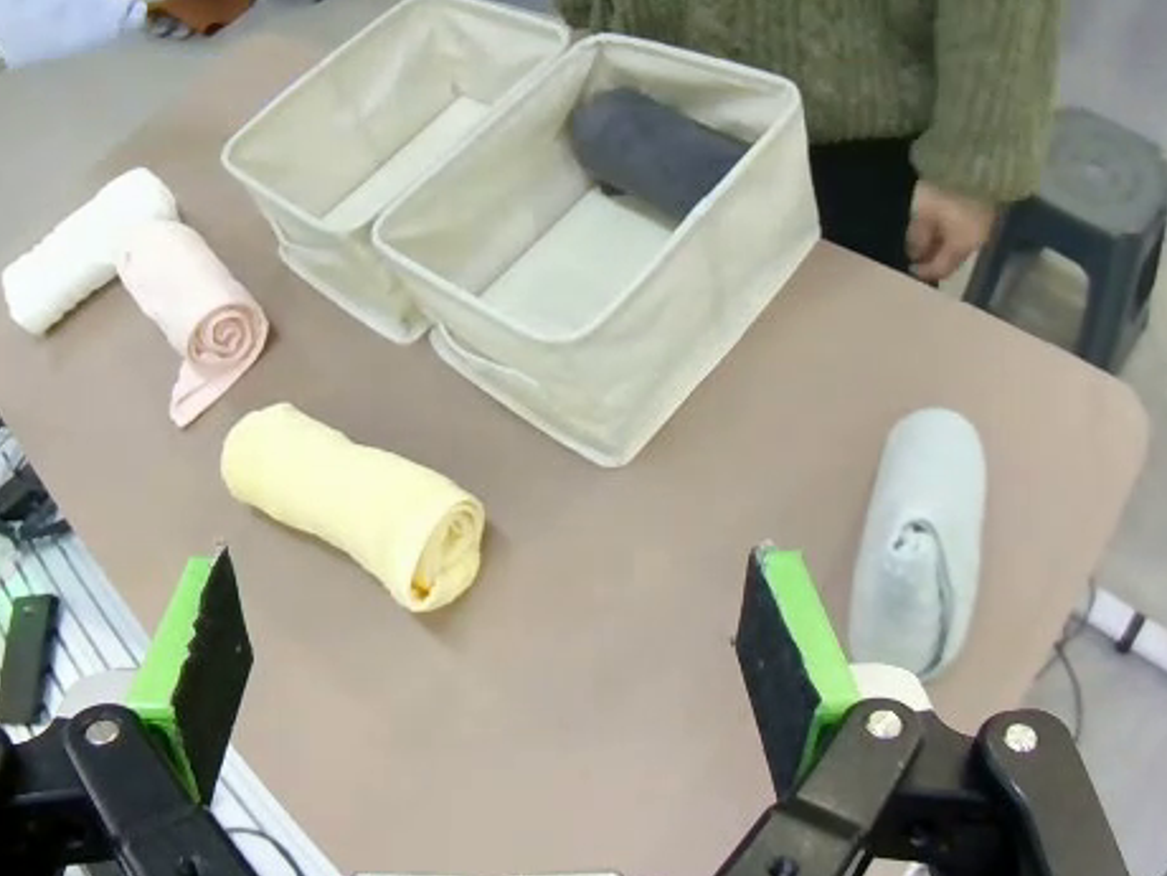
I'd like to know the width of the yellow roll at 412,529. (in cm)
approximately 7.5 cm

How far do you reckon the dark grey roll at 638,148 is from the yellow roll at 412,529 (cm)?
approximately 35.5 cm

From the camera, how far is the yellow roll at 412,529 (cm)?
approximately 57.4 cm

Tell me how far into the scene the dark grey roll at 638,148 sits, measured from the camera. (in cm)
approximately 72.7 cm

